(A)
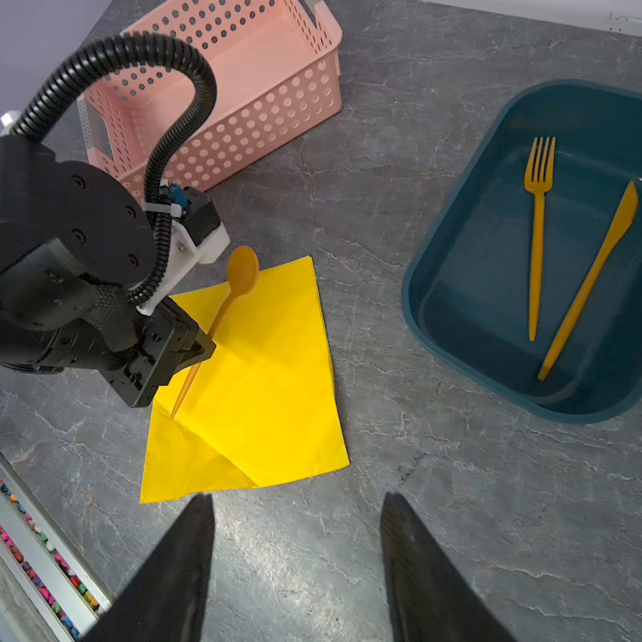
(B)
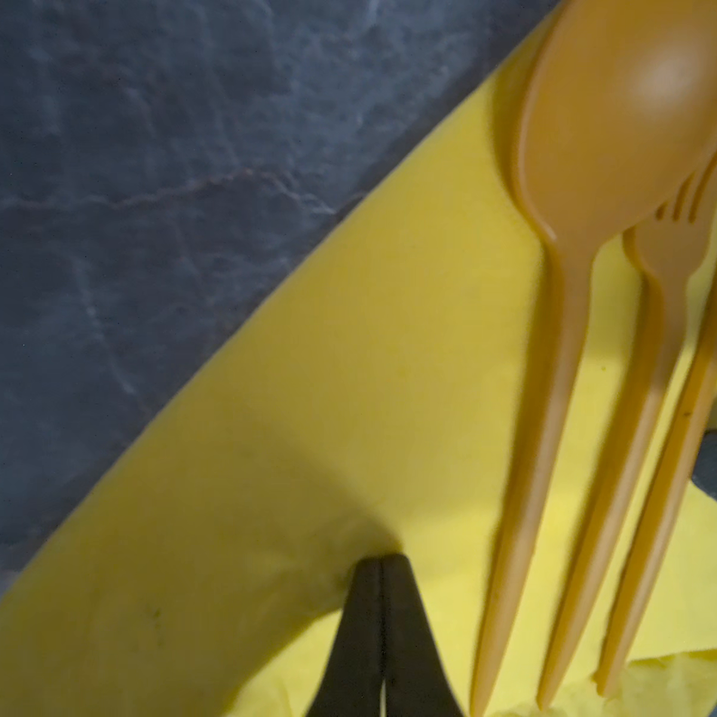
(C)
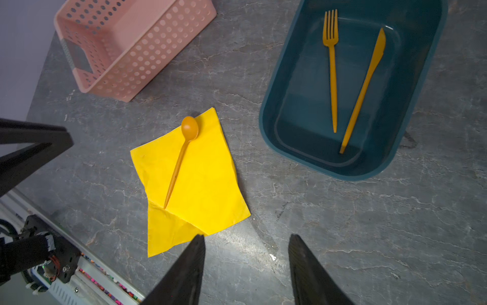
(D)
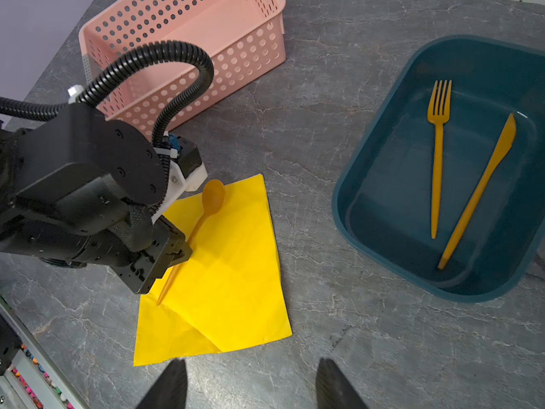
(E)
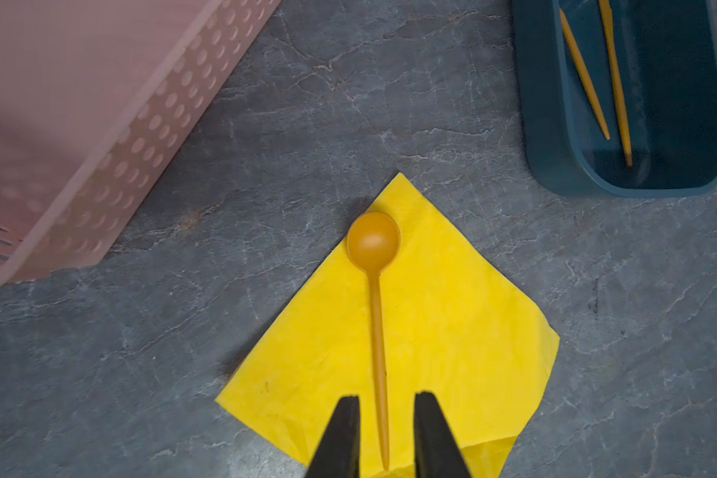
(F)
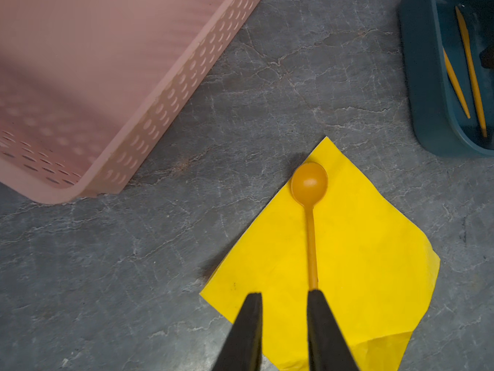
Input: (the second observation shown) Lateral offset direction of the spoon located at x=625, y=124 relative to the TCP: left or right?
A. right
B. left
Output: A
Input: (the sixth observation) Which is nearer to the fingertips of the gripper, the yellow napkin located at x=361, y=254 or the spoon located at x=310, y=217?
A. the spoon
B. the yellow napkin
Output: A
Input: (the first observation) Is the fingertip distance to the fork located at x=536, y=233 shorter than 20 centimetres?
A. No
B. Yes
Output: A
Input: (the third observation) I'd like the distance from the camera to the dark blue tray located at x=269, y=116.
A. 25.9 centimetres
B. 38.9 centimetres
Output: A
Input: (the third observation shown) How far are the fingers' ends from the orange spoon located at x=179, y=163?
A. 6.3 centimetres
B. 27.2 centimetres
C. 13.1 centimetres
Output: B
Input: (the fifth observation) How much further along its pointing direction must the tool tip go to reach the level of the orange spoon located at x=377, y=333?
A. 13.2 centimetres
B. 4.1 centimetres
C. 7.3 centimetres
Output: A
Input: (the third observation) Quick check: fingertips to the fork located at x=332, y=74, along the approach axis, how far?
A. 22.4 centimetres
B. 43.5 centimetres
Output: A
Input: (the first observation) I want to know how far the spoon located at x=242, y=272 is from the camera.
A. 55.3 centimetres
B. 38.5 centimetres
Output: B
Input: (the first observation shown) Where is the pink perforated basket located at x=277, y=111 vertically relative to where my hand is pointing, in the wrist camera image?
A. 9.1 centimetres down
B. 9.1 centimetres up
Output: B
